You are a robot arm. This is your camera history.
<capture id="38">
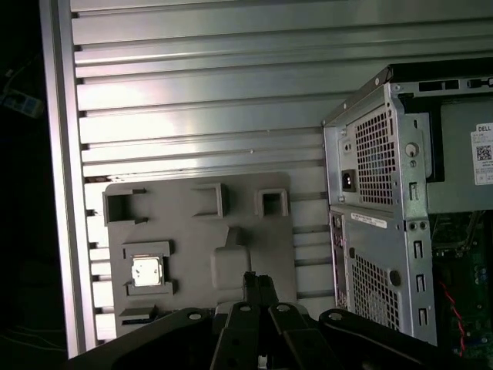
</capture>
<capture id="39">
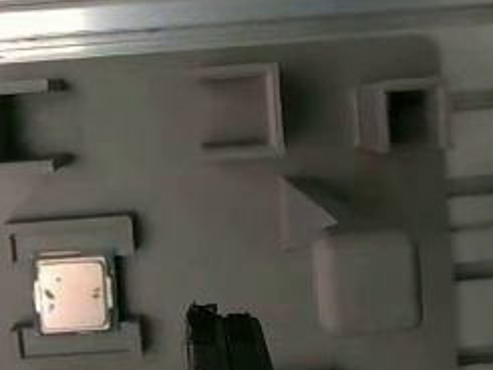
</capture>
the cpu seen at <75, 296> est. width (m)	0.035
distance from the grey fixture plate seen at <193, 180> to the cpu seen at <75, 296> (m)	0.073
